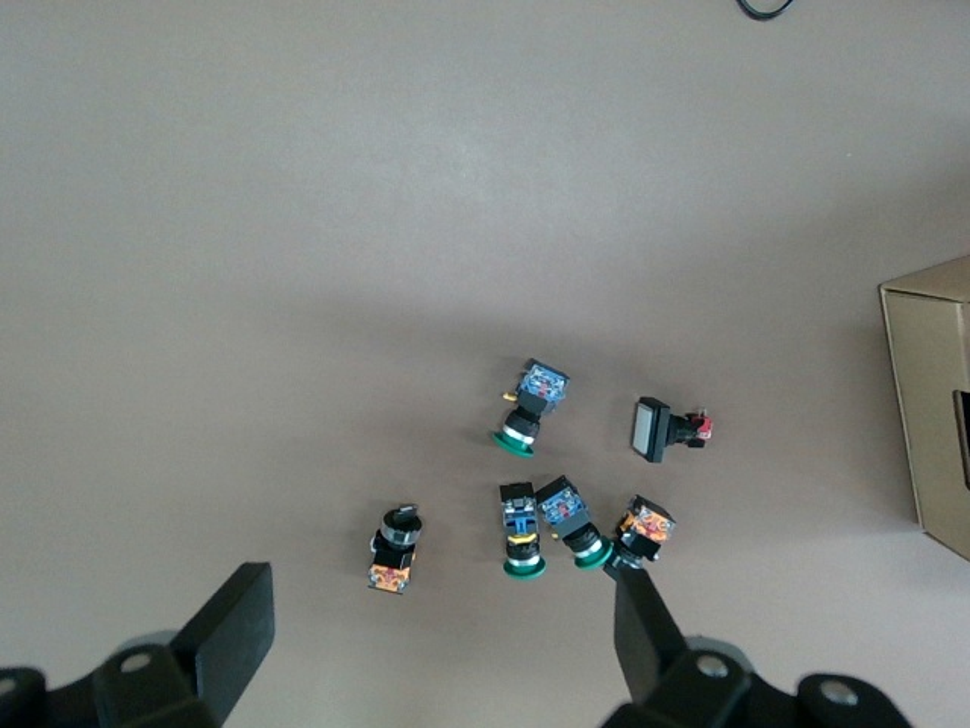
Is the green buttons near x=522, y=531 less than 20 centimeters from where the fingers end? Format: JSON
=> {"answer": false}
